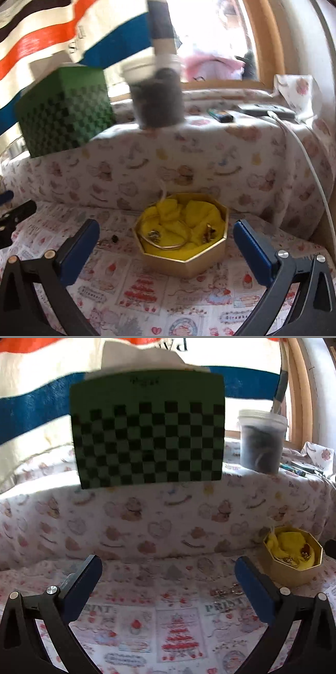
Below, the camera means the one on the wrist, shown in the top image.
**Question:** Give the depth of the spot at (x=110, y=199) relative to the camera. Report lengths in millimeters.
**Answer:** about 286 millimeters

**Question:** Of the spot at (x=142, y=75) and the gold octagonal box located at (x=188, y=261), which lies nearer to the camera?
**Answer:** the gold octagonal box located at (x=188, y=261)

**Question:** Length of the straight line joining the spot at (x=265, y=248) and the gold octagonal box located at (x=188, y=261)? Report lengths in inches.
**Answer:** about 3.5 inches

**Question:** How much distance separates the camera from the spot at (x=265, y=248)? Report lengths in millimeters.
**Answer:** about 66 millimeters

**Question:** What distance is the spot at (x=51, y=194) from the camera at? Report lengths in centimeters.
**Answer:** about 32.4 centimeters

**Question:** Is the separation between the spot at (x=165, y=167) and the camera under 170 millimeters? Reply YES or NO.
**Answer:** NO

